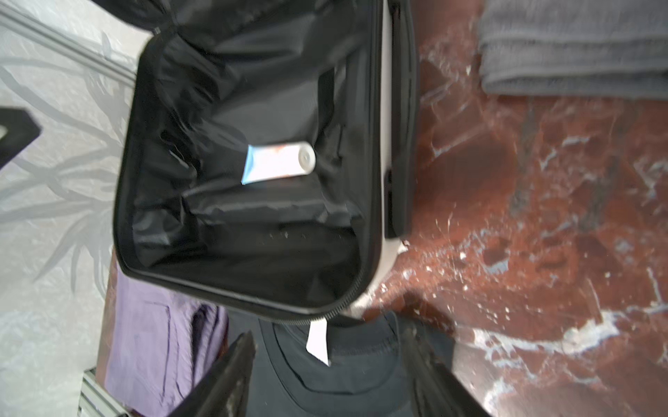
### For this image, determine the depth of the black T-shirt seen at (343, 379).
Roughly 216 mm

### For this image, determine the depth of the folded purple garment seen at (152, 343).
Roughly 394 mm

### For this image, determine the depth of the folded grey towel seen at (579, 47).
Roughly 168 mm

### For this image, determine the depth of the surface at (569, 328).
Roughly 165 mm

### For this image, determine the depth of the surface at (66, 379).
Roughly 558 mm

### For this image, determine the depth of the surface at (581, 103).
Roughly 178 mm

### From the camera's point of view, is the surface at (582, 357) or the surface at (143, 350) farther away?
The surface at (143, 350)

### How much is the distance from the folded purple garment seen at (152, 343) to the folded grey towel seen at (579, 47)?
Roughly 611 mm

